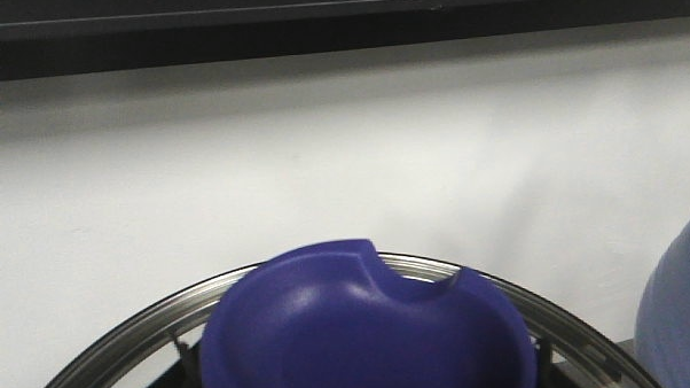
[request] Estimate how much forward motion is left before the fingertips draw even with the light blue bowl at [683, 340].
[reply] Roughly 9 centimetres
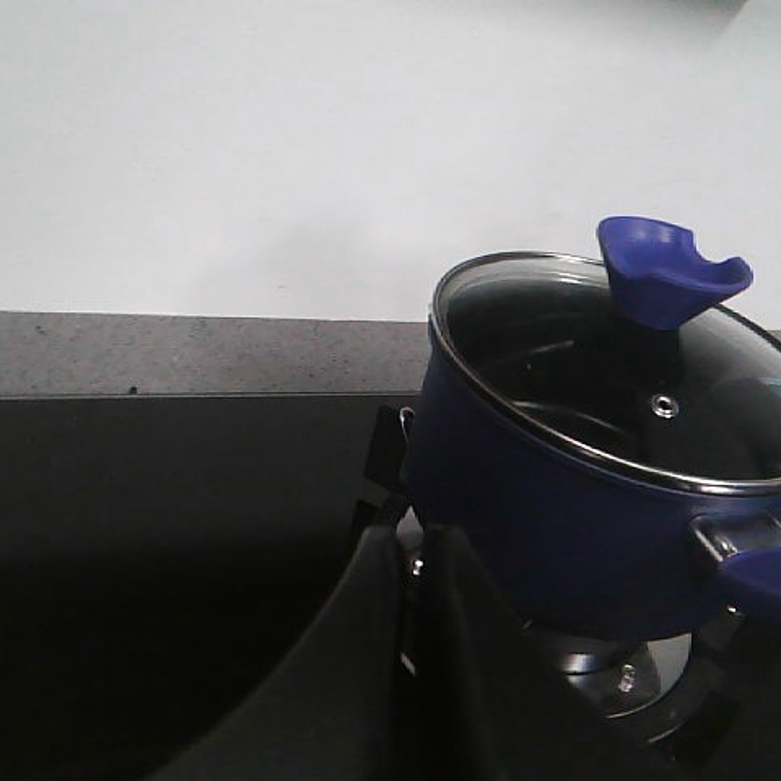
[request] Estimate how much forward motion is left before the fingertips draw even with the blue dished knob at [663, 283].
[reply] Roughly 18 centimetres
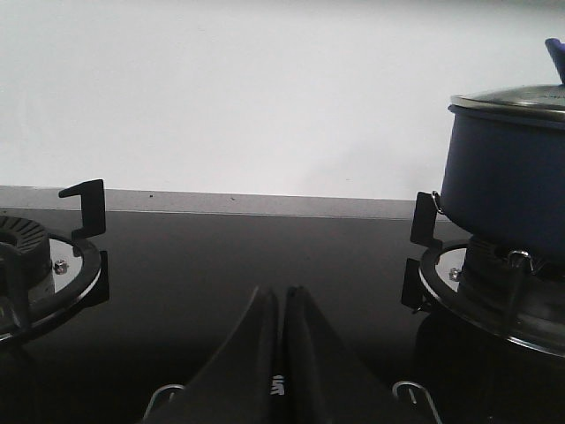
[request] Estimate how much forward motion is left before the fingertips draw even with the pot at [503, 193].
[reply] Roughly 17 centimetres
